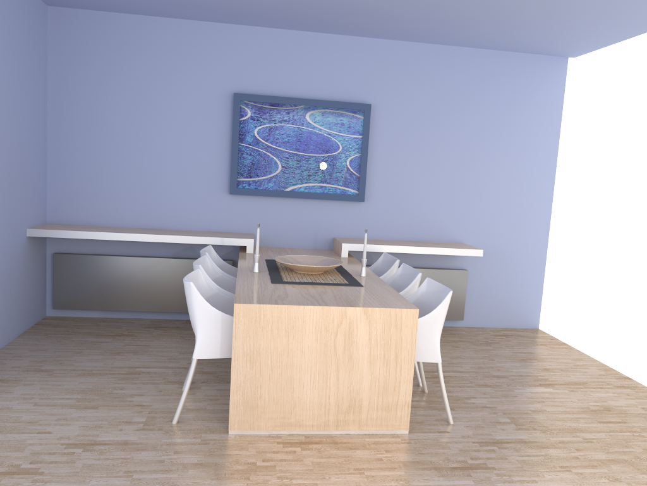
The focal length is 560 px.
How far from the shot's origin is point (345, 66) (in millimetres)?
5156

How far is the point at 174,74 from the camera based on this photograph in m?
4.97

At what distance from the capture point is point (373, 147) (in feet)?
17.3

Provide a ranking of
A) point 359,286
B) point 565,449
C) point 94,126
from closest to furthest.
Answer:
1. point 565,449
2. point 359,286
3. point 94,126

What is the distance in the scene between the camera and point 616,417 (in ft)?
11.7

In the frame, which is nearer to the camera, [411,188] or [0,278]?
[0,278]

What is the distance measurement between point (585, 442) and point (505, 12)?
9.88ft

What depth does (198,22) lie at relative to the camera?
4.94m

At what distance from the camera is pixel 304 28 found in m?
4.96

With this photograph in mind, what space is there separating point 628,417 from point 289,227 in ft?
10.2

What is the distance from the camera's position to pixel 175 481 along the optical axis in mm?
2527

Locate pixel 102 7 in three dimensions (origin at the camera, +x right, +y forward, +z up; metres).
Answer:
(-1.86, 4.72, 1.98)

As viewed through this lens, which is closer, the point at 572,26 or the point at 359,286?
the point at 359,286

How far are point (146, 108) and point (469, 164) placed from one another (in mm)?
3048

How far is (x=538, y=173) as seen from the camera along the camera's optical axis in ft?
18.2

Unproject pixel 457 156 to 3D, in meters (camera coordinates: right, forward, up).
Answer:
(1.29, 5.40, 0.83)

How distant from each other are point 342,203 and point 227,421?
265cm

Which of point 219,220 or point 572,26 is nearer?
point 572,26

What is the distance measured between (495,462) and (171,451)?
165 centimetres

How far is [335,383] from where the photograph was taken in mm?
3059

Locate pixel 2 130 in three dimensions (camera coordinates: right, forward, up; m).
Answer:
(-2.29, 4.00, 0.80)

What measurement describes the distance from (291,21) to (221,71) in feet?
2.52

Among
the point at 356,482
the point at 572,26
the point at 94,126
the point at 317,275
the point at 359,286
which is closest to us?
the point at 356,482
